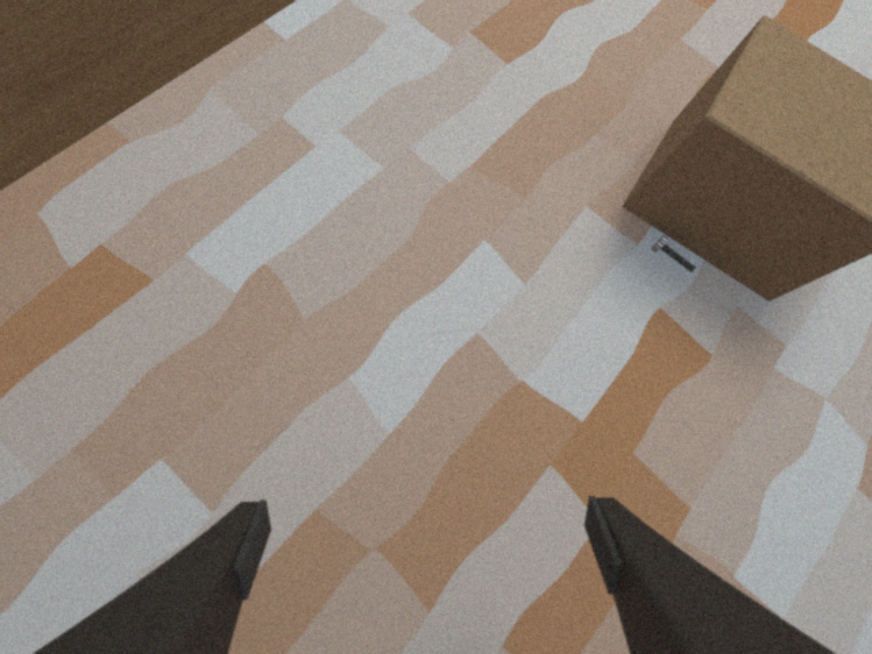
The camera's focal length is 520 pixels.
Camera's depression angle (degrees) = 70
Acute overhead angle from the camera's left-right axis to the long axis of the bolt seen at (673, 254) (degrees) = 39
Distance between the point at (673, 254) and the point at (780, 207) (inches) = 1.6
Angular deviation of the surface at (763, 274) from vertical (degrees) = 0
